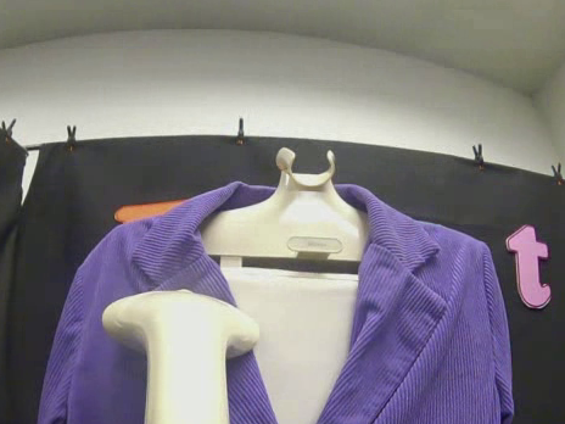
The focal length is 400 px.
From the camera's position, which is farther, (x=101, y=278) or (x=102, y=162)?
(x=102, y=162)

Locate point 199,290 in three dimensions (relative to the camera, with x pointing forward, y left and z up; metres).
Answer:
(0.313, 0.067, -0.073)

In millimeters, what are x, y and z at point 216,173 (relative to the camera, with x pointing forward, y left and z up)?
(1179, 191, 134)

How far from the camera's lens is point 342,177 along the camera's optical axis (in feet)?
3.90

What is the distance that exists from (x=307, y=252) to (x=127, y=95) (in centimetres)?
177.4

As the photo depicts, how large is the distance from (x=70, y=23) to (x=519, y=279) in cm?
274.2

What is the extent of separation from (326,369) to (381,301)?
0.08 m

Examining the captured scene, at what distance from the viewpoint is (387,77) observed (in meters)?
2.08

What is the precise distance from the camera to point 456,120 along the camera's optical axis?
1946 mm

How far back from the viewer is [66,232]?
3.557 ft

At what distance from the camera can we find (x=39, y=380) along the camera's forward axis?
0.82m

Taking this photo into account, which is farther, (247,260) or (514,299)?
(514,299)

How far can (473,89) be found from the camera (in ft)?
7.05

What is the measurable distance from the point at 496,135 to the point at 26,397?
2440mm

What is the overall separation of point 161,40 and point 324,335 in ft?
7.64

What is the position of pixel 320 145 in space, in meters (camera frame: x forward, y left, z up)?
(1.263, -0.127, 0.245)

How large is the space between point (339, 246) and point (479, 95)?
7.522 feet

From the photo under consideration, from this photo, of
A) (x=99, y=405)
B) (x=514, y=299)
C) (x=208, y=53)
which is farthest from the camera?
(x=208, y=53)

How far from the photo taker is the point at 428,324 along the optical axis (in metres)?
0.32

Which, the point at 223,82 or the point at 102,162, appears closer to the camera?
the point at 102,162

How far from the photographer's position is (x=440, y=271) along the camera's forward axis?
1.186ft

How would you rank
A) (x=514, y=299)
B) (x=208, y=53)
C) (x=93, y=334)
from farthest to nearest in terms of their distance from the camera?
1. (x=208, y=53)
2. (x=514, y=299)
3. (x=93, y=334)

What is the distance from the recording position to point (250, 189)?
0.43 meters
